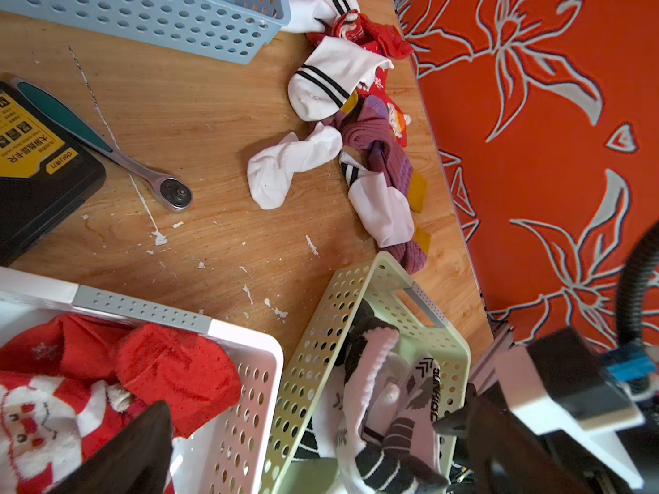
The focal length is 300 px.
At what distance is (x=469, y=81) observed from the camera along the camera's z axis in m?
0.634

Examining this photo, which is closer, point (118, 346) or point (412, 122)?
point (118, 346)

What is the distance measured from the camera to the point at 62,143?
0.218 metres

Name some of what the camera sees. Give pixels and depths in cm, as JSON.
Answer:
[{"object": "ratchet wrench", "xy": [121, 159], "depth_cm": 25.6}, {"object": "wooden table", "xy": [208, 123], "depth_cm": 32.2}]

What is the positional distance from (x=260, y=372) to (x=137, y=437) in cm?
17.8

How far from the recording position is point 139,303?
0.184 metres

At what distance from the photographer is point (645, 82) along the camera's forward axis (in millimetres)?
467

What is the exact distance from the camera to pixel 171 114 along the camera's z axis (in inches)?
11.72

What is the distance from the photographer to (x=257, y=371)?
0.839ft

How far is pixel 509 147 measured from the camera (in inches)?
24.13

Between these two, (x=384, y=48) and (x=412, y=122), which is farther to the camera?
(x=412, y=122)

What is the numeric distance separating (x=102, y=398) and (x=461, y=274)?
0.578 metres

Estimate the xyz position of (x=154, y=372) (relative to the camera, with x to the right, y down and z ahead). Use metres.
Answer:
(-0.119, 0.080, 0.200)

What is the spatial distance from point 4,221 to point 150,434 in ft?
0.690

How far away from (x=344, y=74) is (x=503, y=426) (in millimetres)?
394

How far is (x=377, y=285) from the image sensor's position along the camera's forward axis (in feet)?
1.261

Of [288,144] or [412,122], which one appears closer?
[288,144]

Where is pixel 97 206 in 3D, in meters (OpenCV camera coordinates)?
(-0.196, -0.032, 0.246)
